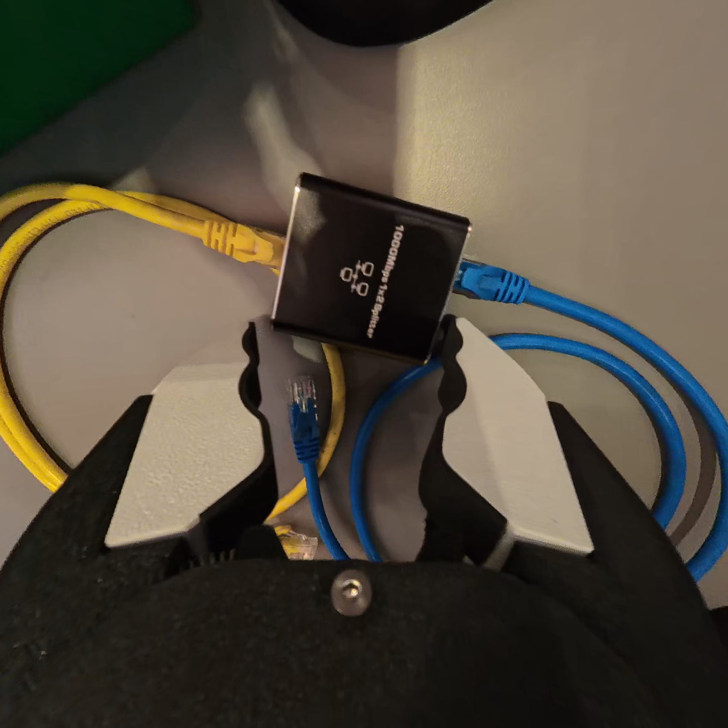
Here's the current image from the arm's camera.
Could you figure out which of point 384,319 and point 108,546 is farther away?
point 384,319
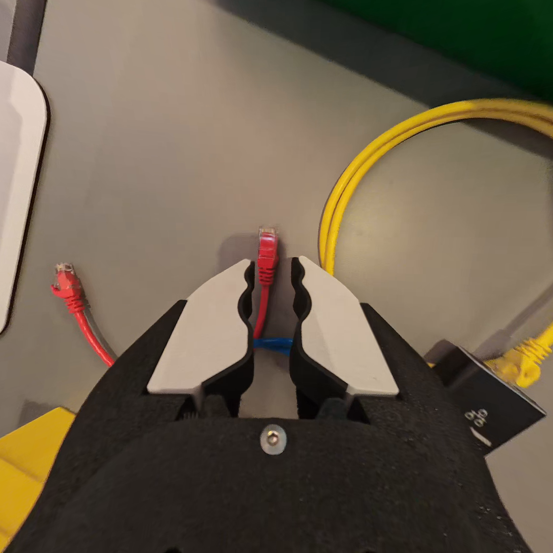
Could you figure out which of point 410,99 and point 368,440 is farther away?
point 410,99
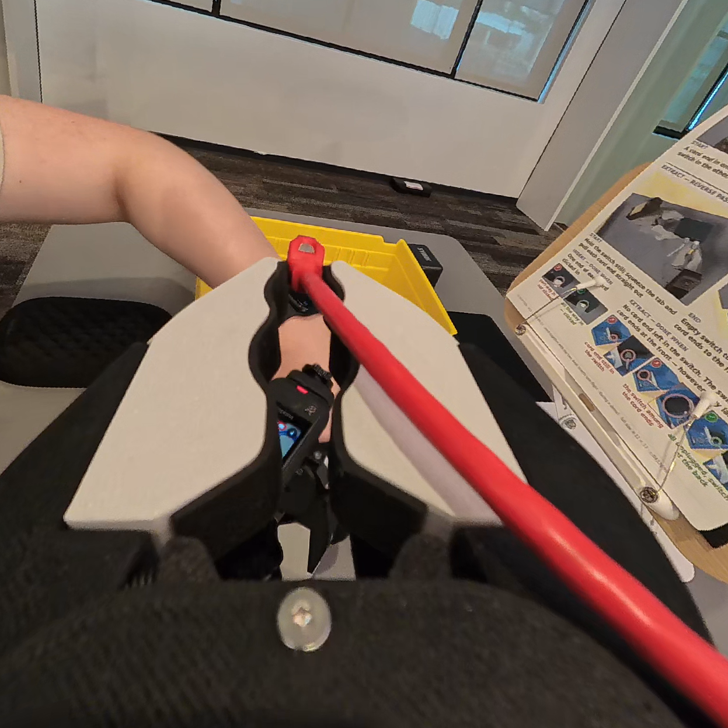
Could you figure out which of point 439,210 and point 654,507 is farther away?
point 439,210
